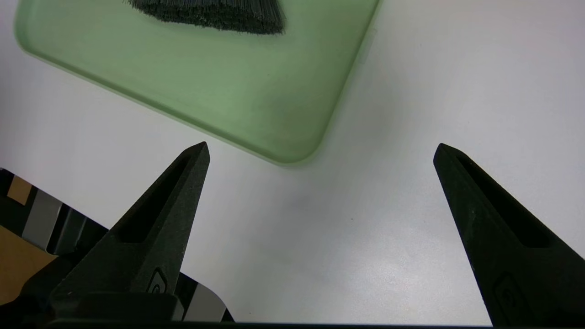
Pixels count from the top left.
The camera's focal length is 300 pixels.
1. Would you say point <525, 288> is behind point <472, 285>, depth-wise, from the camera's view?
No.
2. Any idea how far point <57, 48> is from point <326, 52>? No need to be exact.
About 0.31 metres.
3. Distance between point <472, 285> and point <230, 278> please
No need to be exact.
About 0.21 metres.
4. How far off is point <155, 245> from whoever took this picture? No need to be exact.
About 0.07 metres.
